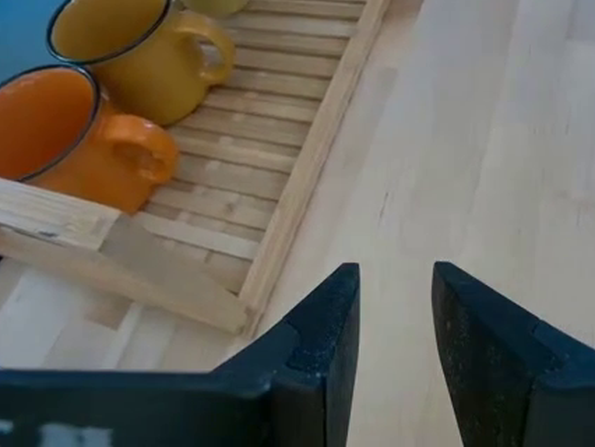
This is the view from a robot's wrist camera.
If the right side of the image is trimmed away right up to the gripper, is the handle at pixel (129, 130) removed?
[A] yes [B] no
B
Would a gripper entering from the left border of the photo reach the handle sooner than one entering from the right border?
[A] no [B] yes
B
